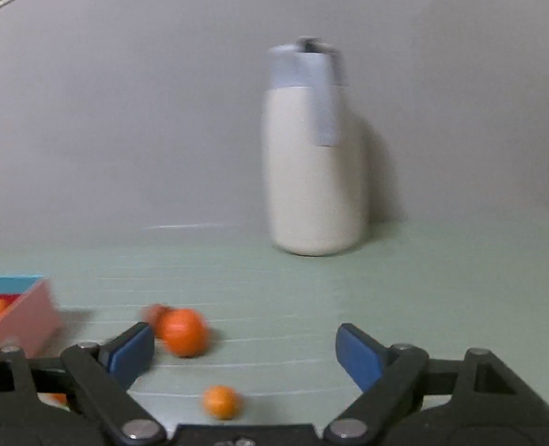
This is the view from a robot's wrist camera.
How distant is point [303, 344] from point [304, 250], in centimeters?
My estimate is 17.8 centimeters.
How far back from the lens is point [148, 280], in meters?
Its depth is about 0.407 meters.
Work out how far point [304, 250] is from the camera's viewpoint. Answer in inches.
Roughly 17.2 inches.
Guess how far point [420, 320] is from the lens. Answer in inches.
Roughly 11.2 inches from the viewpoint.
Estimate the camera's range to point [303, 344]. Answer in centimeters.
Its depth is about 27.2 centimeters.
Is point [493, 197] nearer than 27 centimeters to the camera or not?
No
